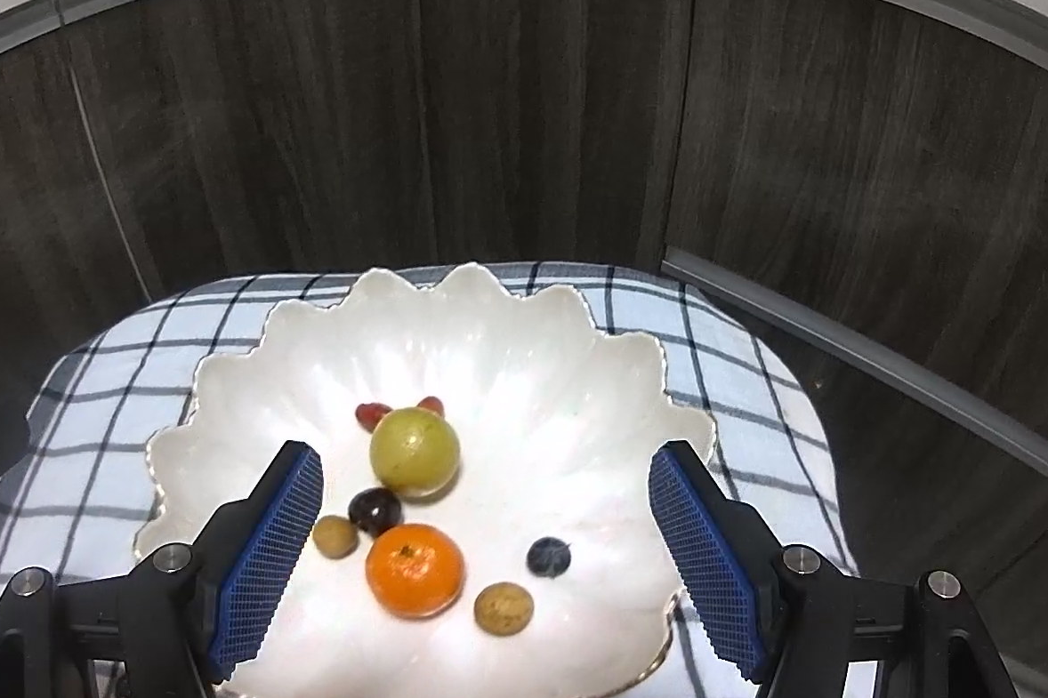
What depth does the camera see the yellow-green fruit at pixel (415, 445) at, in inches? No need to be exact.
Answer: 10 inches.
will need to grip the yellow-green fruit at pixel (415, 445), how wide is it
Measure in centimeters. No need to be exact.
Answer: 5 centimeters.
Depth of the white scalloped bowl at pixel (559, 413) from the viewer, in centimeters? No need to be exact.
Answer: 32 centimeters.
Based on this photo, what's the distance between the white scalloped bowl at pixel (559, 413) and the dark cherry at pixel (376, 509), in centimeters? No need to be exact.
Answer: 12 centimeters.
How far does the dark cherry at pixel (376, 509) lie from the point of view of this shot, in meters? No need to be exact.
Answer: 0.26 meters.
